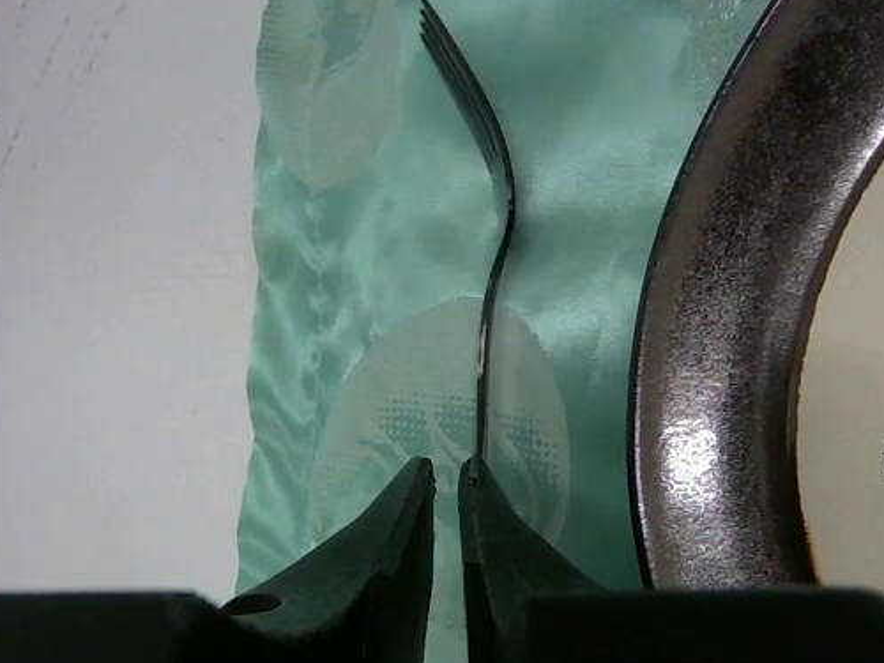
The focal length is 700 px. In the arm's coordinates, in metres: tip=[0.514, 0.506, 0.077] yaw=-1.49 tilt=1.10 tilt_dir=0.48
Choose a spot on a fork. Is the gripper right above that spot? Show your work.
Fork: at (455, 69)
Where the gripper would land: (522, 465)
Error right in the picture ≈ -0.011 m
Error up in the picture ≈ 0.101 m
Picture right, in the arm's axes = (cos(yaw), sin(yaw)) = (cos(-1.49), sin(-1.49)) = (0.081, -0.997)
Picture up, in the arm's axes = (-sin(yaw), cos(yaw)) = (0.997, 0.081)
Move = error right × picture right + error up × picture up = -0.011 × (0.081, -0.997) + 0.101 × (0.997, 0.081) = (0.100, 0.019) m
Goal = tip + move = (0.514, 0.506) + (0.100, 0.019) = (0.614, 0.525) m
Length of the move = √(0.100² + 0.019²) = 0.102 m
Lined up (within 0.02 m)? 0.102 ≥ 0.02, so no
